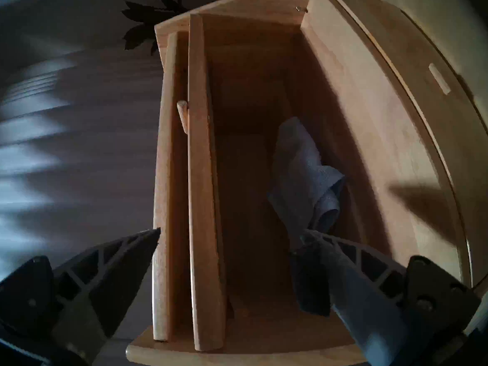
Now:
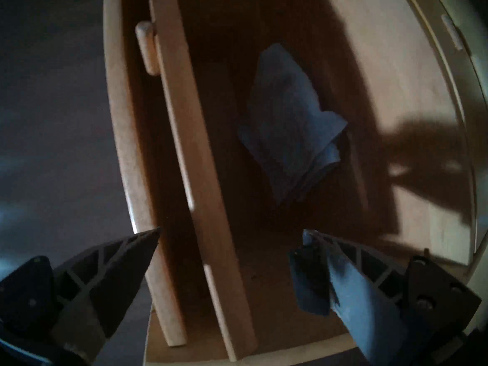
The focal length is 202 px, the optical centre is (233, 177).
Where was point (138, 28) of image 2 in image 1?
[178, 104]
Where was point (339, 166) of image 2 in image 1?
[341, 216]
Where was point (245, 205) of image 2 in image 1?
[269, 263]
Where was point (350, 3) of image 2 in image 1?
[340, 77]
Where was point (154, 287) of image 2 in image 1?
[156, 281]
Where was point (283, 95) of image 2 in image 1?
[294, 155]
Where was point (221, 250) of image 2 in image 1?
[205, 247]
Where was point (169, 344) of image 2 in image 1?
[155, 337]
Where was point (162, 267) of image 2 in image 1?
[166, 266]
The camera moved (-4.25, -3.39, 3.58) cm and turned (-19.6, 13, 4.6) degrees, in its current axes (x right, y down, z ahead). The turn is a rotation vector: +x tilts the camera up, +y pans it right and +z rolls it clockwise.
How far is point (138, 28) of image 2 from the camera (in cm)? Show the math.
Match in image 1: (178, 104)
Lens distortion: too large to triangulate
Estimated depth ≈ 9.5 cm
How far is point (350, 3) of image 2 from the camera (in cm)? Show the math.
Match in image 1: (340, 77)
Lens distortion: too large to triangulate
Estimated depth ≈ 15.0 cm
